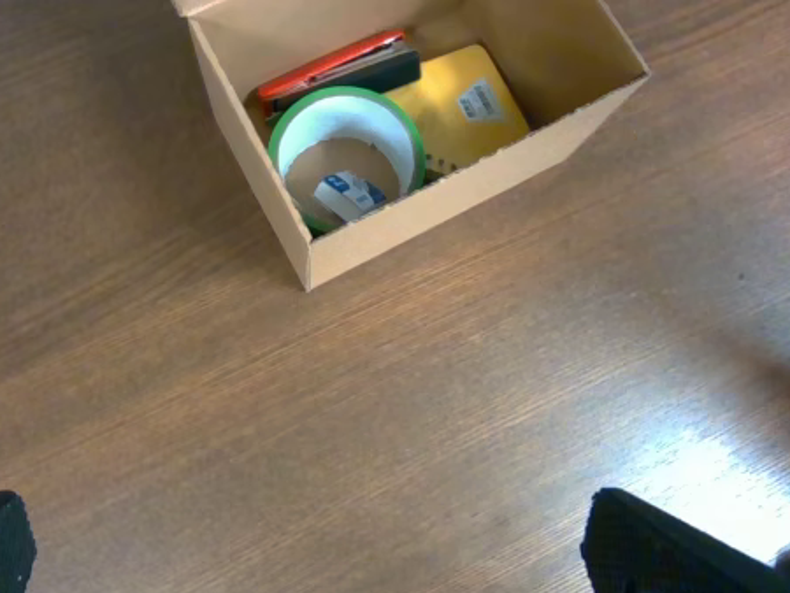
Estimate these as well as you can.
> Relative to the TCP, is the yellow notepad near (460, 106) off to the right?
yes
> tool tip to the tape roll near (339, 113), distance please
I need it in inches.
About 11.6 inches.
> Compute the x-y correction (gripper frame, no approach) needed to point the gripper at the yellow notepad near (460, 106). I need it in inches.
Right by 3.6 inches and up by 1.3 inches.
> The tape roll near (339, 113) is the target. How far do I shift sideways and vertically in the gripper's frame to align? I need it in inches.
Right by 0.6 inches and up by 1.2 inches.
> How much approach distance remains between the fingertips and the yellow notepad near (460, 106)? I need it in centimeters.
About 31.2 centimeters.
